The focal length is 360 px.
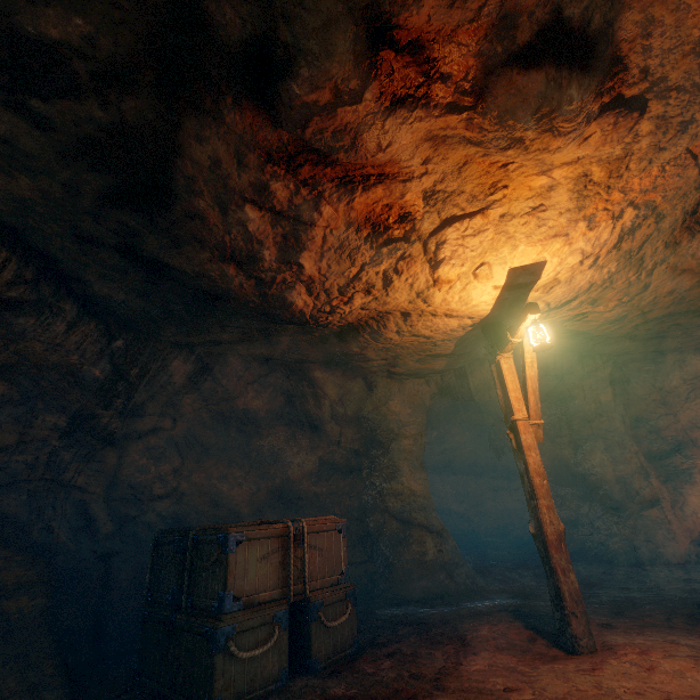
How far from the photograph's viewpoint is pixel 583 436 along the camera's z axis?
34.8ft

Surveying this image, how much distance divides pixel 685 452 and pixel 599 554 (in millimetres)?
3829

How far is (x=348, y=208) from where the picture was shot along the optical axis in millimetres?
4172

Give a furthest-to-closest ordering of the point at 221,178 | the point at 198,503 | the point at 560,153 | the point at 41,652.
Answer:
the point at 198,503
the point at 41,652
the point at 221,178
the point at 560,153

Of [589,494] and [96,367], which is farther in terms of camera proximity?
[589,494]

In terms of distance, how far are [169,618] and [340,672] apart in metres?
2.23

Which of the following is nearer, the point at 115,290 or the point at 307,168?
the point at 307,168

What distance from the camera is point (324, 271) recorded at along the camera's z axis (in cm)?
474

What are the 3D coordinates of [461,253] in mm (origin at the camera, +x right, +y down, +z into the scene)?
(1465, -1274, 4779)

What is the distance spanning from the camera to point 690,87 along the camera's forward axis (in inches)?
134

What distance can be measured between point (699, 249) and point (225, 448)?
32.3 ft

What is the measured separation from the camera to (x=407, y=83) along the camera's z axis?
283 centimetres

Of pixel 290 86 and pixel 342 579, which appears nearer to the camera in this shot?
pixel 290 86

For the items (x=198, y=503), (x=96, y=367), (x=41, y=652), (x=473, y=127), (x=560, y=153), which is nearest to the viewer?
(x=473, y=127)

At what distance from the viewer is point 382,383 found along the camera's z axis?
31.1ft

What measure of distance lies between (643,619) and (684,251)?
5.67m

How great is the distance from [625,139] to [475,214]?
5.23ft

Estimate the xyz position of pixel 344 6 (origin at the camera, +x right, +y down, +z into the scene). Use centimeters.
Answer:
(-3, -232, 242)

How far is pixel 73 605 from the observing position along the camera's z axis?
5.83 meters

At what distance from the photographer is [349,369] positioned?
380 inches

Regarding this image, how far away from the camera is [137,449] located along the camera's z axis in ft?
24.8

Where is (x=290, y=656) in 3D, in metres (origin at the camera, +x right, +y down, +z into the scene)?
(-0.77, 3.96, 4.80)

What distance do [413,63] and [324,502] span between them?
9.23 m
